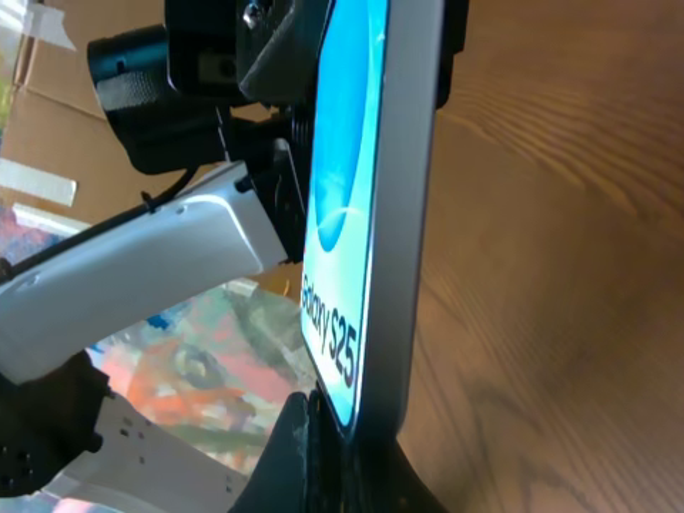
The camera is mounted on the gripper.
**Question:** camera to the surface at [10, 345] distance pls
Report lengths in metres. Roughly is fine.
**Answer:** 0.25 m.

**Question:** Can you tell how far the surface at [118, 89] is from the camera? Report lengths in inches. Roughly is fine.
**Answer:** Somewhere near 8 in.

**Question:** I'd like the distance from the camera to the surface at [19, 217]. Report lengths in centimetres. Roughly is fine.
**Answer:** Roughly 79 cm.

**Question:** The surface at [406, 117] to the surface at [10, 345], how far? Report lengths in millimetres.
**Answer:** It comes to 276 mm.

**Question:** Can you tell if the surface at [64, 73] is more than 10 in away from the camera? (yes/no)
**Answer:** yes

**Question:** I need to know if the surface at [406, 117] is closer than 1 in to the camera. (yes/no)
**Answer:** no

